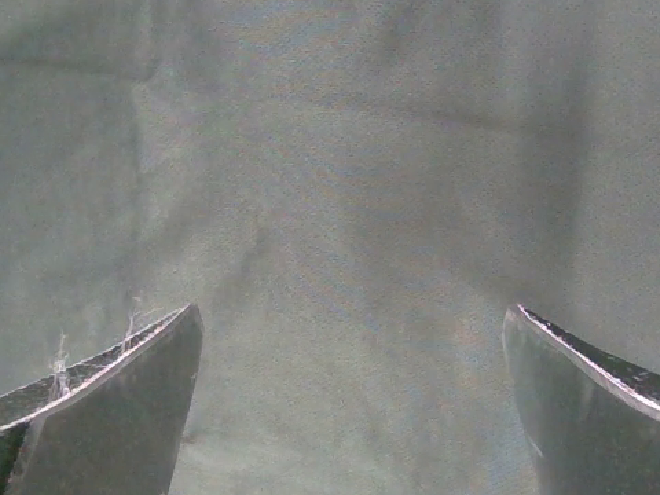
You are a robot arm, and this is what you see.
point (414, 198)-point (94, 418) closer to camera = Point (94, 418)
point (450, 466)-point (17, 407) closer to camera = Point (17, 407)
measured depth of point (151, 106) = 225 millimeters
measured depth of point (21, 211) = 253 millimeters
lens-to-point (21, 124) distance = 243 millimeters
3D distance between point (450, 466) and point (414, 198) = 115 millimeters
